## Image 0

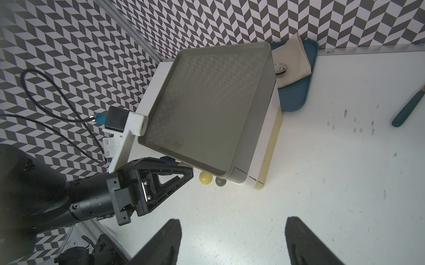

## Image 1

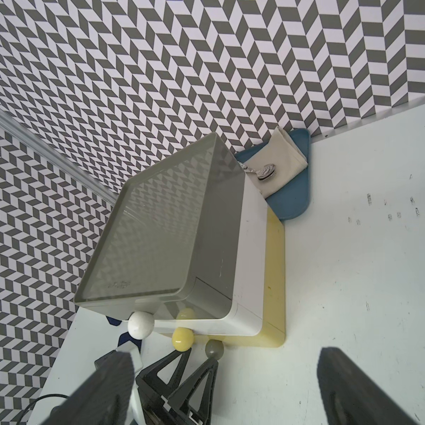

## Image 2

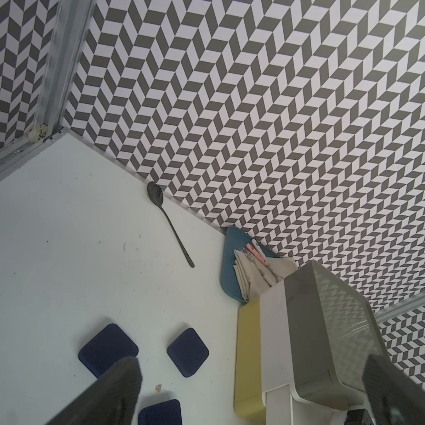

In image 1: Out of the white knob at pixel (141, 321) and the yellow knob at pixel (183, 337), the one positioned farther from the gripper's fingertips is the yellow knob.
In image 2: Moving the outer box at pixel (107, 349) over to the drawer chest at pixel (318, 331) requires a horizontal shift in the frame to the right.
